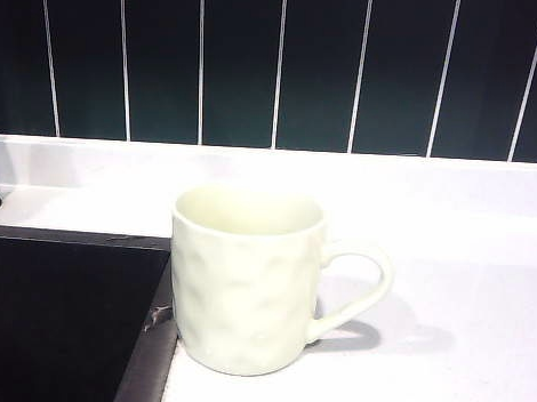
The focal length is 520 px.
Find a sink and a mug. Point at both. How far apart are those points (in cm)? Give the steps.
Sink: pixel (152, 348), depth ≈ 31.6 cm
Mug: pixel (247, 280), depth ≈ 26.9 cm
Difference in the image plane ≈ 7.1 cm
Depth difference = 31.6 − 26.9 = 4.7 cm
Total distance = √(difference in the image plane² + depth difference²) = √(7.1² + 4.7²) = 8.5 cm
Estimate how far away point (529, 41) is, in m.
0.487
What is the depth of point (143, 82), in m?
0.533
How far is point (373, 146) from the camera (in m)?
0.535
